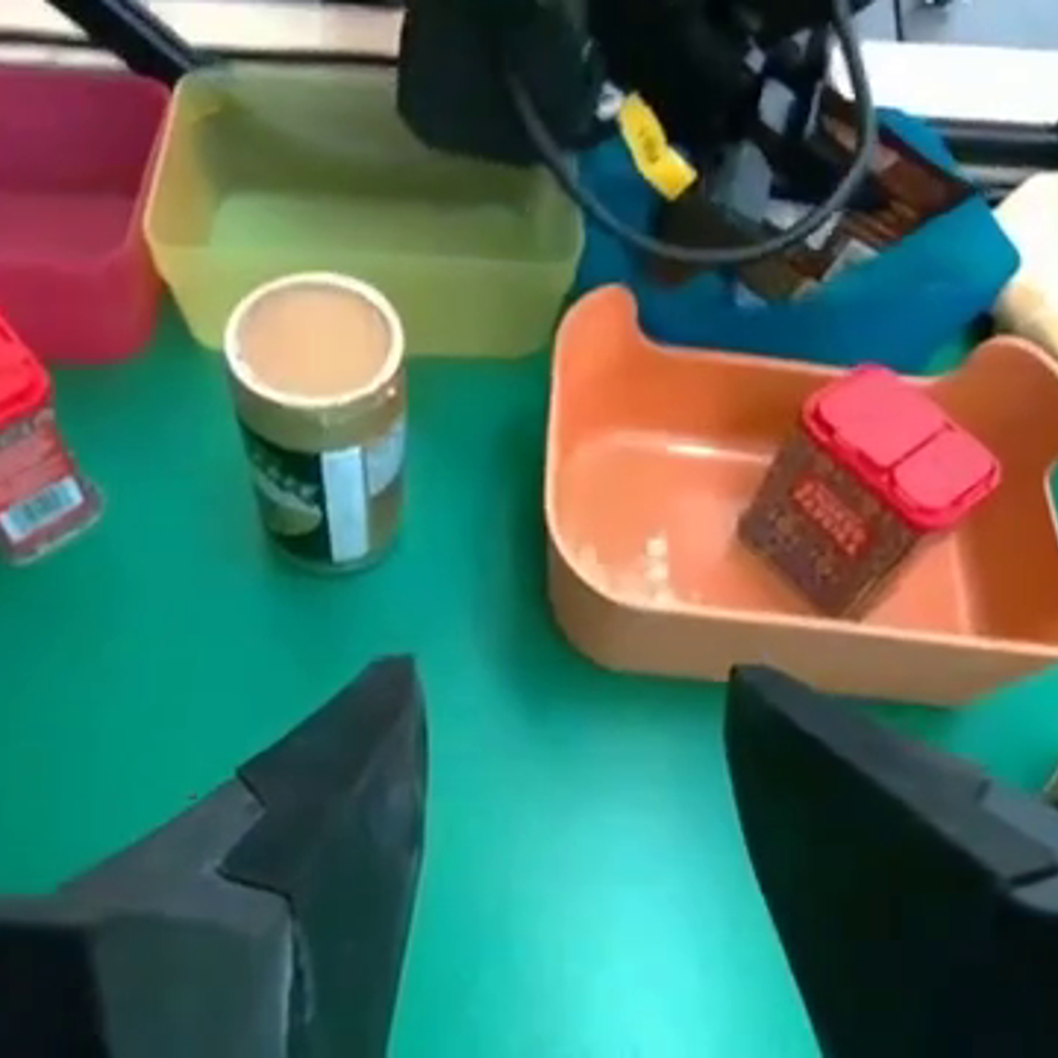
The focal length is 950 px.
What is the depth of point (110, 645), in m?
0.364
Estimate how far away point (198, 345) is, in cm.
44.8
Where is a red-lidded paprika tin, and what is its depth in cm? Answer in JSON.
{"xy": [880, 474], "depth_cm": 33.3}
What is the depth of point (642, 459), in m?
0.429
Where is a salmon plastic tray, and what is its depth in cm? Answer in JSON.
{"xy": [1003, 603], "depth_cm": 38.2}
